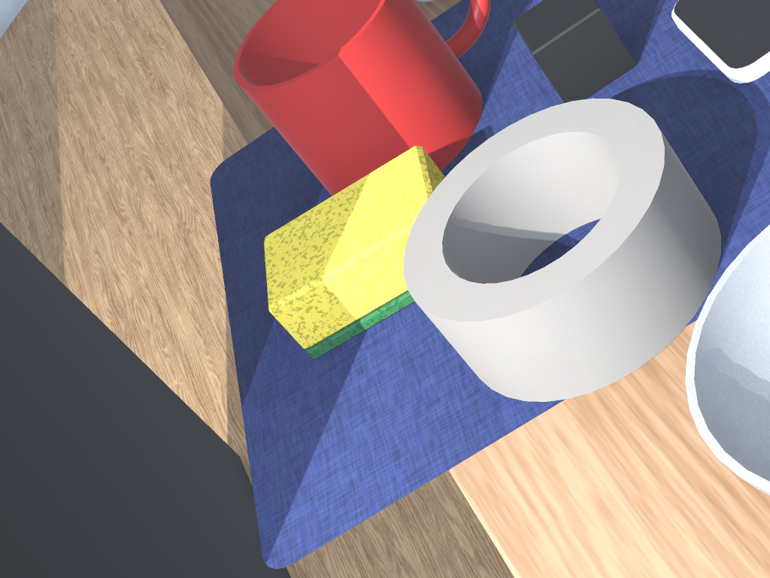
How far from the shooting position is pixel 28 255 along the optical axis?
70.78 inches

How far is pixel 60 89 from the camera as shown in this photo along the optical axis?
10.663ft

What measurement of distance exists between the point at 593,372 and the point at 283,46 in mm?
276

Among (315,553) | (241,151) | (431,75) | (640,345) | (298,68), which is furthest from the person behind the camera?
(315,553)

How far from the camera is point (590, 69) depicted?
27.16 inches

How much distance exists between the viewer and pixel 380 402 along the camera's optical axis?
638 mm

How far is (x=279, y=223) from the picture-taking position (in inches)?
30.64

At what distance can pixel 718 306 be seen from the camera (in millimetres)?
506

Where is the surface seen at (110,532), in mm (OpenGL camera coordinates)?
(-240, -213, -1366)

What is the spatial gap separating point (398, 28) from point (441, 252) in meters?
0.14

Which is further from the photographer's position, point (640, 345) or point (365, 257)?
point (365, 257)

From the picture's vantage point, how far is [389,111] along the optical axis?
2.307 feet

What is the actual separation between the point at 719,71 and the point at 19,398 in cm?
89.9

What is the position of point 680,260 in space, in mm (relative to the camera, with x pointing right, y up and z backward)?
(106, 10, -559)

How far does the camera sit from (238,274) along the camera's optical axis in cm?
76.8

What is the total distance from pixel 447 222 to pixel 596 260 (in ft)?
0.28

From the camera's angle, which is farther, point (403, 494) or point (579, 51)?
point (579, 51)

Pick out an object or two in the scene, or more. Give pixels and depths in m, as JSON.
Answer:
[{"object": "sponge", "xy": [348, 255], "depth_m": 0.656}]
